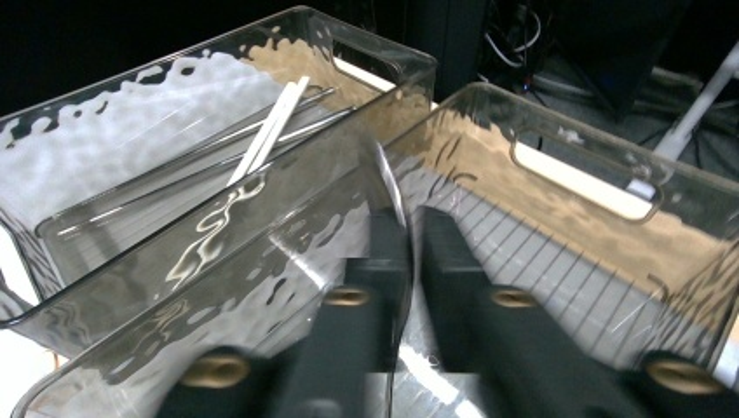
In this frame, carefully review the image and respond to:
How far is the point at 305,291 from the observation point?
0.735 feet

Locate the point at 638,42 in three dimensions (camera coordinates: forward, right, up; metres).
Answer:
(1.107, 0.794, 0.491)

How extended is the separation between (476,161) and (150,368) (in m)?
0.232

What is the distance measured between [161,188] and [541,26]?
1498 mm

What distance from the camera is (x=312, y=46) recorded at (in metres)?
0.343

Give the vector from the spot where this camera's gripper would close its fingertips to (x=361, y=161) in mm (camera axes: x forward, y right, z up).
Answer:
(133, -14, 37)

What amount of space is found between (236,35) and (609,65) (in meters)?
1.346

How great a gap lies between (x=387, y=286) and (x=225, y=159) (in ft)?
0.879

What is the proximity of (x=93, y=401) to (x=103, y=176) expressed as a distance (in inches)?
6.42

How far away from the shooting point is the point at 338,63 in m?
0.335

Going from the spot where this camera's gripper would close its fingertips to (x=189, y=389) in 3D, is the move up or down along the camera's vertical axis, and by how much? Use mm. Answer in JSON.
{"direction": "down", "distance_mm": 18}

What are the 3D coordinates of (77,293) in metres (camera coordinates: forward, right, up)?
(0.149, -0.116, -0.034)

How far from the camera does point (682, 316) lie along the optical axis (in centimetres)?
19.9

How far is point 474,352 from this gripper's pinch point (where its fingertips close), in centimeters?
5.0

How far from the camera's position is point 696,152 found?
1258mm

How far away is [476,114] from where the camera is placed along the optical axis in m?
0.242

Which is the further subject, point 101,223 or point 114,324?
point 101,223

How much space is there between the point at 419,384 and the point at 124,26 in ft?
2.468

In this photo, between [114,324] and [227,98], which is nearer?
[114,324]

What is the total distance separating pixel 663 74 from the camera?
1583 mm

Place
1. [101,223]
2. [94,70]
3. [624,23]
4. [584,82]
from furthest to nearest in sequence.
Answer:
[584,82]
[624,23]
[94,70]
[101,223]

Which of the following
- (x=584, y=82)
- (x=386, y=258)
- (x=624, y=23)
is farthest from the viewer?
(x=584, y=82)

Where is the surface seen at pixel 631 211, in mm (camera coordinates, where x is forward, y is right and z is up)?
(208, 145, -1)

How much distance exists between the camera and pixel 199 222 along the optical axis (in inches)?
6.87

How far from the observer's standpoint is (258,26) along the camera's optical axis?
0.308 metres

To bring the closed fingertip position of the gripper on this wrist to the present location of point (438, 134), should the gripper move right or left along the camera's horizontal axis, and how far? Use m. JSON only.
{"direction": "right", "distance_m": 0.034}

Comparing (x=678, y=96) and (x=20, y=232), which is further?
(x=678, y=96)
